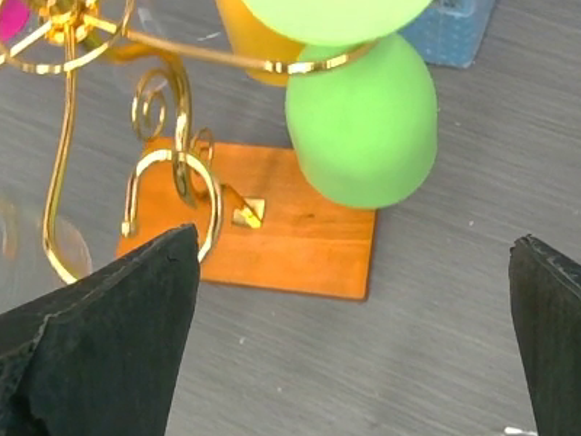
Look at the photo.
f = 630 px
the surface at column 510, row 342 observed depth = 48.2 cm
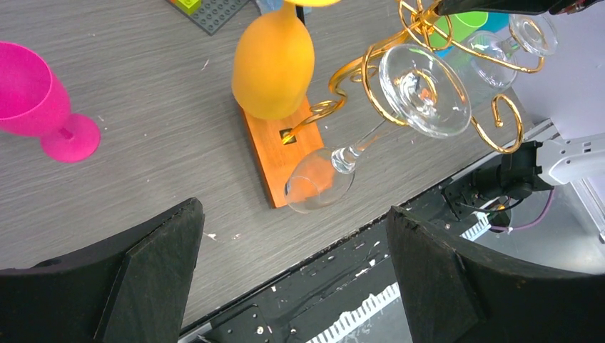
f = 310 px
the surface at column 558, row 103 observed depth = 73.5 cm
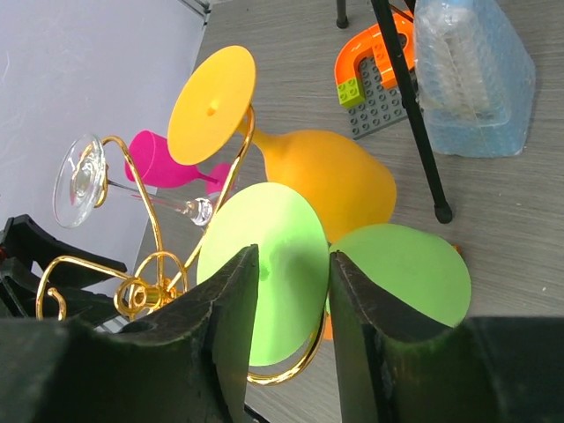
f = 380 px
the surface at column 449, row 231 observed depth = 43.9 cm
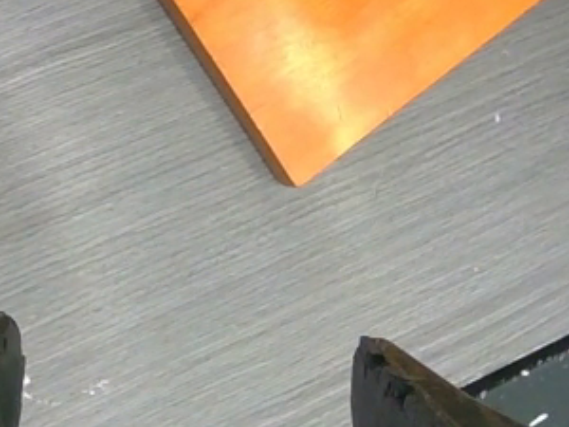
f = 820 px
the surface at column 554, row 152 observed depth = 44.7 cm
